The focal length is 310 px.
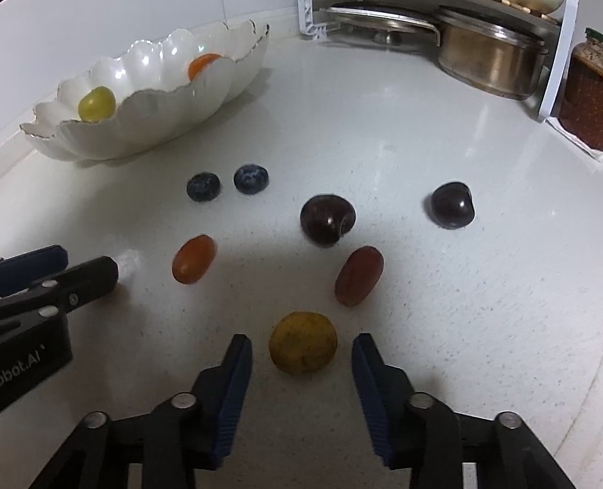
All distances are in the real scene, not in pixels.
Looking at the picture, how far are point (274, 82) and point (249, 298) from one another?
0.902 feet

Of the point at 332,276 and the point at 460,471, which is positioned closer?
the point at 460,471

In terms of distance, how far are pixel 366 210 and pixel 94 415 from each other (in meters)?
0.171

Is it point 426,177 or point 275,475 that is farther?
point 426,177

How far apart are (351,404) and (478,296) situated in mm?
87

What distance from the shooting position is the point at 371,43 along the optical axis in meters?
0.441

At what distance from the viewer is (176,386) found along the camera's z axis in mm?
123

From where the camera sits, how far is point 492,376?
0.115 m

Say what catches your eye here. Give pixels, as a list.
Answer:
- jar (599,98)

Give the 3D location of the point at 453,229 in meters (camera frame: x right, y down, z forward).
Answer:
(0.092, -0.010, 0.172)

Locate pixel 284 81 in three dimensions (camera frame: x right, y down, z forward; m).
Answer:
(-0.019, -0.189, 0.324)

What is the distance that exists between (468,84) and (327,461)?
0.426 metres

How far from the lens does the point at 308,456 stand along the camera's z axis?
103mm

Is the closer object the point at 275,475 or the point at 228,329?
the point at 275,475

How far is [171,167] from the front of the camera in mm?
230

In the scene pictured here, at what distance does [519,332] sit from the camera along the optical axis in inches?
4.99

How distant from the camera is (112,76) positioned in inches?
12.77

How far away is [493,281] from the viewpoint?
5.78 inches
